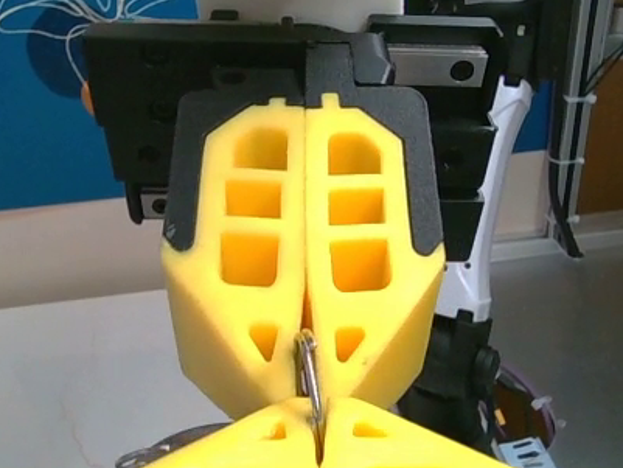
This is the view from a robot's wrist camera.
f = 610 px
Question: Camera-to-pixel <299, 401> range (mm)? A rough figure will do.
Answer: 89 millimeters.

Question: Which of these is closer to the viewer: pixel <577, 128> or pixel <563, 356>?
Answer: Pixel <563, 356>.

Question: Answer this for the image: pixel <334, 355> closer to the camera than pixel <361, 453>? Write 1 for yes and 0 for no.
Answer: 0

Question: Depth of pixel <185, 13> from the viewer (mm)? A rough figure will do.
Answer: 664 millimeters.

